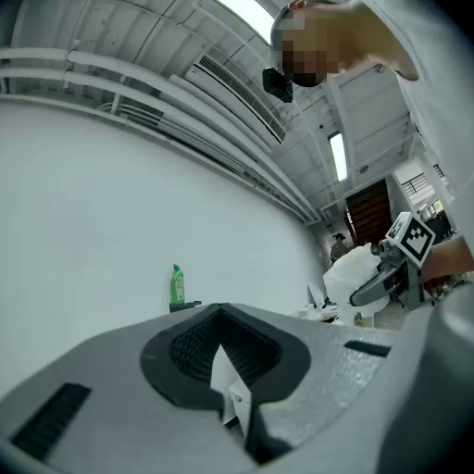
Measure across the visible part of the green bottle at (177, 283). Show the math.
Physical size ≈ 22.3 cm
Edge pixels: (177, 266), (177, 303)
Size in the image = 303 - 266 = 37 px
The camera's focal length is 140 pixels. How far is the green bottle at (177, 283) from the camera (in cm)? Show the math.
Distance = focal length × physical size / size in the image = 140 × 22.3 / 37 = 84.4 cm
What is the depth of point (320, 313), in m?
1.267
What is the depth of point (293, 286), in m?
1.871
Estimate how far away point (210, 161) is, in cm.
147.2
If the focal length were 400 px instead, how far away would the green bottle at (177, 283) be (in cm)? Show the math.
Distance = focal length × physical size / size in the image = 400 × 22.3 / 37 = 241.1 cm
